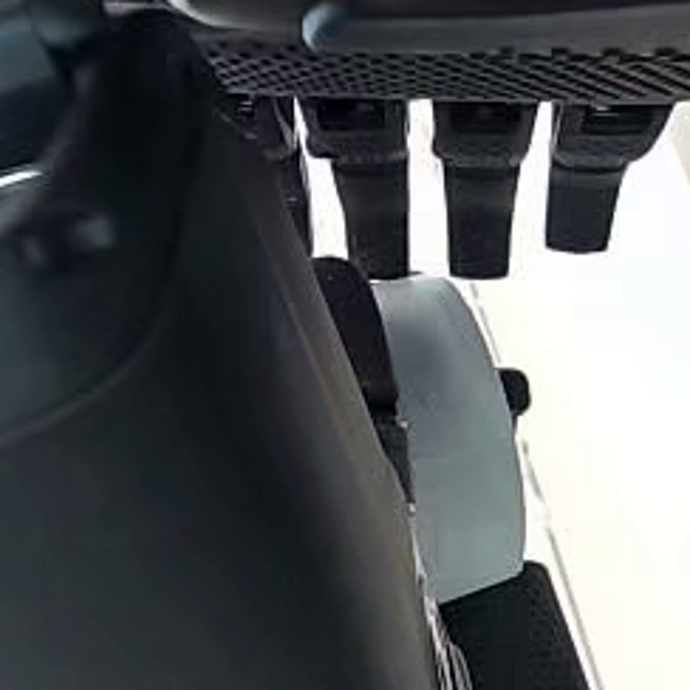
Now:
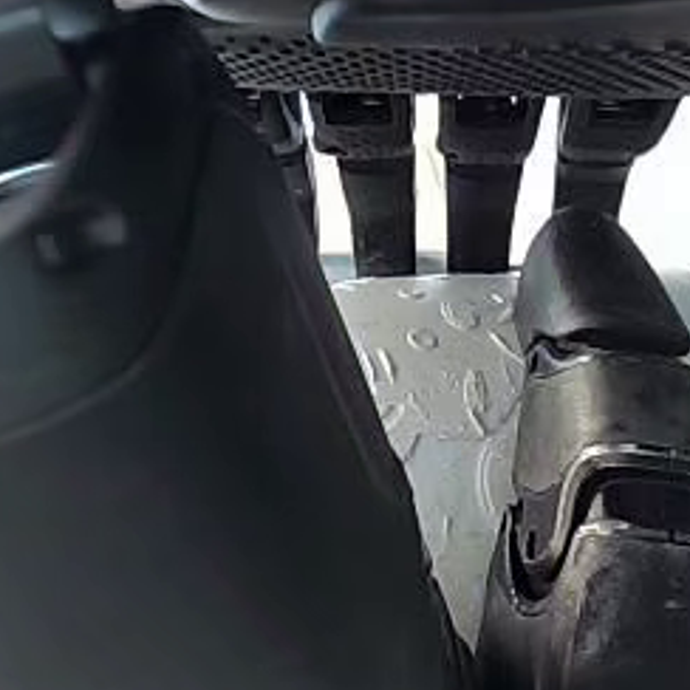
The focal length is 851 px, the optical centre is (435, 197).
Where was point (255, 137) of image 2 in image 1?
on the gripper
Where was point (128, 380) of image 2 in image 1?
on the gripper
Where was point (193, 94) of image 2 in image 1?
on the gripper
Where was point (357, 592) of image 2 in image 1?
on the gripper
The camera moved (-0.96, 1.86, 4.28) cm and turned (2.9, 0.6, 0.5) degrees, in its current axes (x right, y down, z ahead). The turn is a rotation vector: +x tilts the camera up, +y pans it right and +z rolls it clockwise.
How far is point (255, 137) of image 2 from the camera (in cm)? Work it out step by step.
Match in image 1: it moves with the camera, so can't triangulate
Depth ~ 6.5 cm
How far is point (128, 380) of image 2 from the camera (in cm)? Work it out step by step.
Match in image 1: it moves with the camera, so can't triangulate
Depth ~ 5.6 cm
